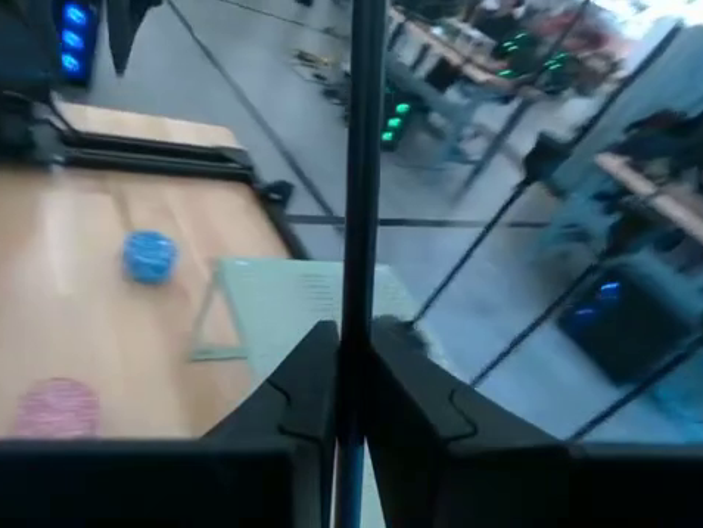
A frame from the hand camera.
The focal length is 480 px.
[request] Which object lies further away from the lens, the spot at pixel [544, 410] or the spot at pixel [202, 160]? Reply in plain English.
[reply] Of the spot at pixel [544, 410] and the spot at pixel [202, 160], the one with the larger depth is the spot at pixel [544, 410].
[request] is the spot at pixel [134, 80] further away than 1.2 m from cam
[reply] yes
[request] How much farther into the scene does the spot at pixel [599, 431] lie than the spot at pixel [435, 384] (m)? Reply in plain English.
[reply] The distance from the camera to the spot at pixel [599, 431] exceeds that to the spot at pixel [435, 384] by 2.17 m.
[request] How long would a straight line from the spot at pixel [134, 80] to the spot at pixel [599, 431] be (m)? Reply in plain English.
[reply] The distance separating the spot at pixel [134, 80] and the spot at pixel [599, 431] is roughly 3.10 m.
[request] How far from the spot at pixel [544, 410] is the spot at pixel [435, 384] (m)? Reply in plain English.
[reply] The 3D distance between the spot at pixel [435, 384] and the spot at pixel [544, 410] comes to 2.37 m.
